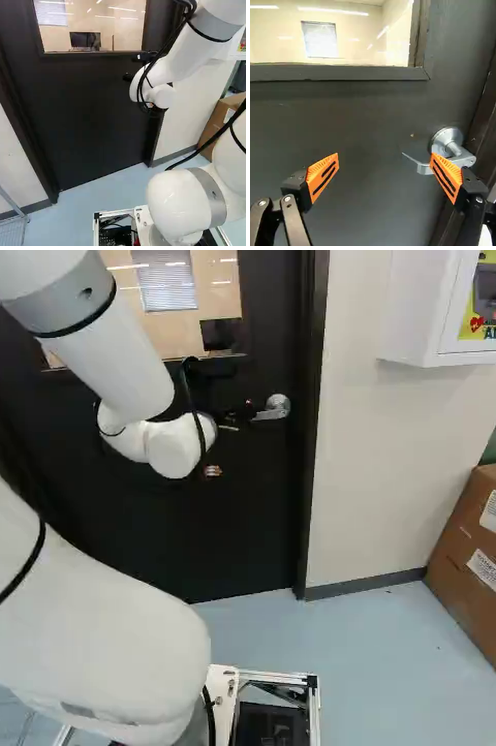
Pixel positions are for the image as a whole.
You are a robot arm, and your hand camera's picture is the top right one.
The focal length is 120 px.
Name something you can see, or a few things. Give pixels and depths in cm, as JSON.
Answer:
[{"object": "handle", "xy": [454, 148], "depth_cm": 24.5}]

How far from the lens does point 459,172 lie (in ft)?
0.406

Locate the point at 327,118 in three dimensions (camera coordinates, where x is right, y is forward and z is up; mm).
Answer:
(-79, 219, 8)

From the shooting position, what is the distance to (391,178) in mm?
298

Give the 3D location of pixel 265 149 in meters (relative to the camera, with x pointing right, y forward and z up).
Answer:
(-0.186, 0.221, -0.046)

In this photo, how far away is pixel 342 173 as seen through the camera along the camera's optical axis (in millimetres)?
264

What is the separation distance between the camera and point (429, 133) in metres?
0.266

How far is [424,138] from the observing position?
0.881 ft

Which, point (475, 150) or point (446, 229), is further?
point (446, 229)

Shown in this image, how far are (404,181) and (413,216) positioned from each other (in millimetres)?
179

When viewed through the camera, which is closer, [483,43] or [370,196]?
[483,43]

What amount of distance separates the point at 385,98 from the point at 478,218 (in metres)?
0.193

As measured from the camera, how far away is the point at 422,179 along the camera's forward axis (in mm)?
319

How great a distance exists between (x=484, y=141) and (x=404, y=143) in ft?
0.591

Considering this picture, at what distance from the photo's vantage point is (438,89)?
0.769 feet

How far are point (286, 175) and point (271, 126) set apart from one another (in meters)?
0.102

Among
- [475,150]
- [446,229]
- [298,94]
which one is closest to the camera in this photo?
[298,94]

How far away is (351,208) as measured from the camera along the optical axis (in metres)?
0.311
